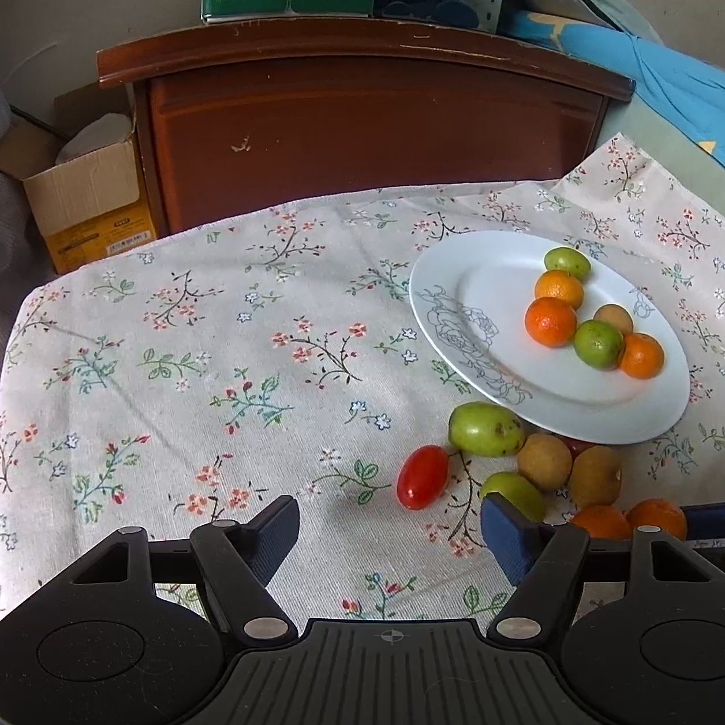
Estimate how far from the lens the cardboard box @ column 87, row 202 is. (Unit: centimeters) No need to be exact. Approximately 32 cm.
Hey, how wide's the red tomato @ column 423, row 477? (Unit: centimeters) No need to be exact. Approximately 2 cm.
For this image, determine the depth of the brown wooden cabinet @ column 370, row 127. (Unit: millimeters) Approximately 297 mm.
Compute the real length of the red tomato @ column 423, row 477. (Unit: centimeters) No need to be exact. Approximately 3 cm.
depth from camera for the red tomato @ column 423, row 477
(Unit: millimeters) Approximately 185 mm.
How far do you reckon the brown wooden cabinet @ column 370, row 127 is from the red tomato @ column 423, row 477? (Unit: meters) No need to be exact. Approximately 0.28 m.
